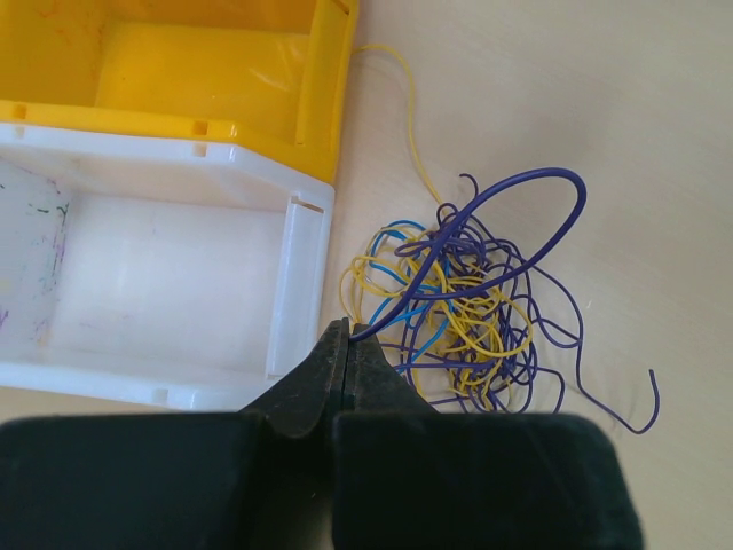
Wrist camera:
the point at (644, 210) camera depth: 10.9 inches
the point at (489, 29) z distance from camera: 11.6 inches
the point at (514, 407) depth value: 10.4 inches
point-to-point distance the point at (687, 463)–the point at (644, 210): 6.0 inches
the point at (470, 281) distance to camera: 10.0 inches
measured depth of the point at (165, 197): 10.7 inches
